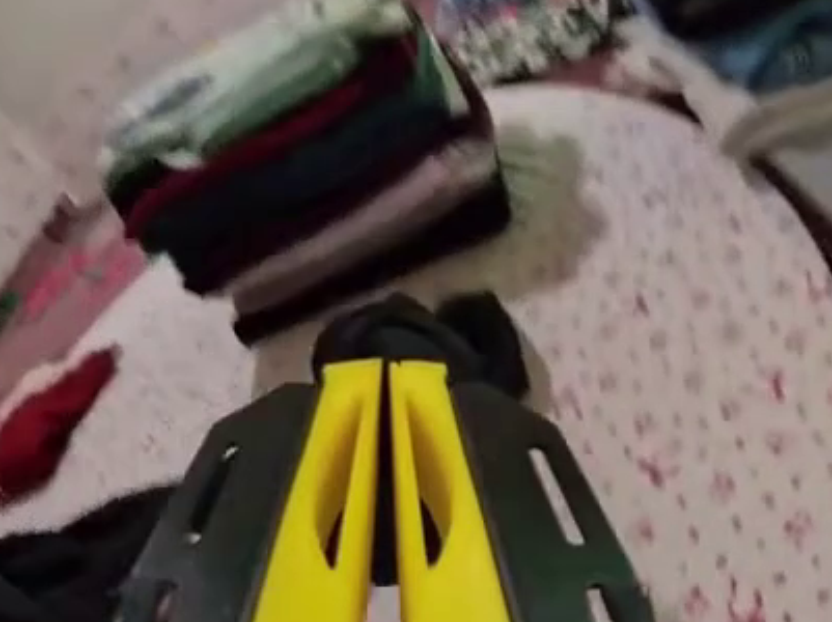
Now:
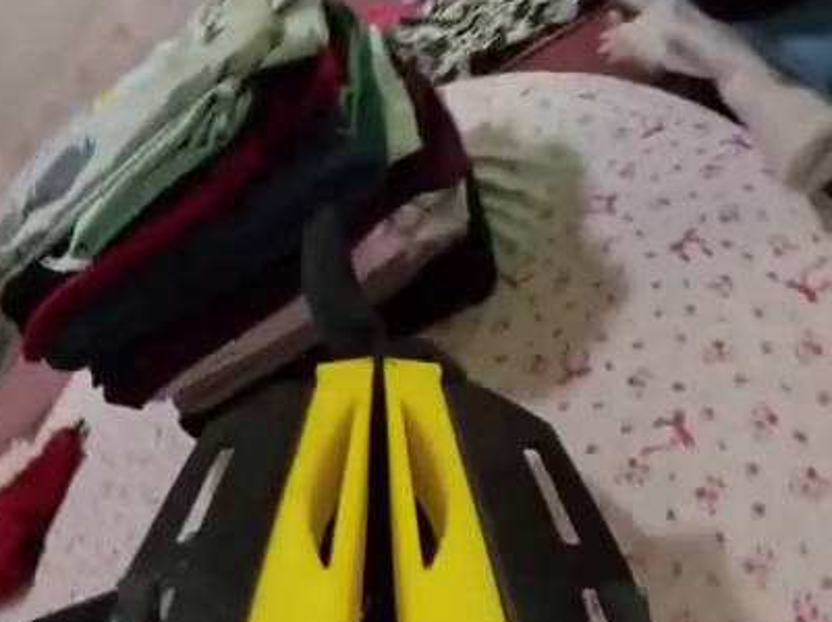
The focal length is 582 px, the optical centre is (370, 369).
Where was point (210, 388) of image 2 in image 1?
[274, 287]
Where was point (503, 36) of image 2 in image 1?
[524, 64]
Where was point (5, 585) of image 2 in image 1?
[28, 476]
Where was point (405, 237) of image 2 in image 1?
[450, 172]
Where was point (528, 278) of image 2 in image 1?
[534, 222]
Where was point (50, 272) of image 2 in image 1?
[165, 167]
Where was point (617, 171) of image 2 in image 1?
[606, 154]
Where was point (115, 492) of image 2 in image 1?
[152, 393]
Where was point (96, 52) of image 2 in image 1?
[137, 43]
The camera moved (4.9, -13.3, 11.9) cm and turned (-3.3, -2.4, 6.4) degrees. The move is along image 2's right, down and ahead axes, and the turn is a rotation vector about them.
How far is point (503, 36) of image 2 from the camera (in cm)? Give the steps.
Match in image 1: (524, 64)
Lens distortion: too large to triangulate
Depth by eye ≈ 79.3 cm
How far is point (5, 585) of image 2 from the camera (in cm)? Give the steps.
Match in image 1: (28, 476)
Lens distortion: too large to triangulate
Depth by eye ≈ 69.5 cm
